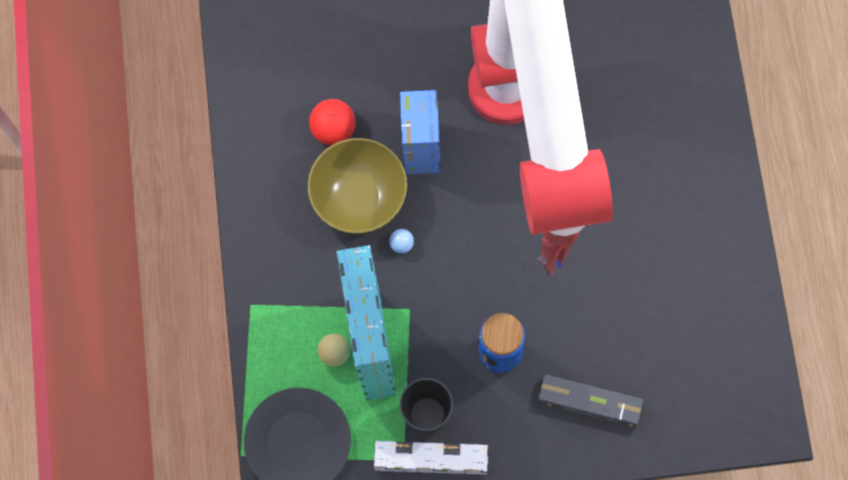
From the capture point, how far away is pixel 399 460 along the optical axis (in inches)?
112.09

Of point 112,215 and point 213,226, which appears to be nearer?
point 112,215

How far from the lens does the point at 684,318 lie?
9.667 feet

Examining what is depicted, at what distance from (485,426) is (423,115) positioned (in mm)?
549

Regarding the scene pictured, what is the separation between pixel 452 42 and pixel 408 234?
1.282 feet

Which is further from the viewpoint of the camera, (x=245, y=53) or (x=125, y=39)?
(x=125, y=39)

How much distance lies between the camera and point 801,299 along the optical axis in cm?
366.8

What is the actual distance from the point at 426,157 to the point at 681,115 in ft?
1.59

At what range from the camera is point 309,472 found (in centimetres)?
287.8

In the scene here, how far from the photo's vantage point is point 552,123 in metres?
2.37

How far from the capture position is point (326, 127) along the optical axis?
2.99 meters

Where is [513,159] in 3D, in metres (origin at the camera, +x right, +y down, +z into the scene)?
(0.162, -0.146, 3.036)

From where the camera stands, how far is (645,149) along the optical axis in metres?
3.04

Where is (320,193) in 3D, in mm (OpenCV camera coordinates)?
(-185, -83, 2997)

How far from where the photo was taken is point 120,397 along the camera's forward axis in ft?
10.86

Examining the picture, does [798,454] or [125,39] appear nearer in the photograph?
[798,454]

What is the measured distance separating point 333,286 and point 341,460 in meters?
0.31

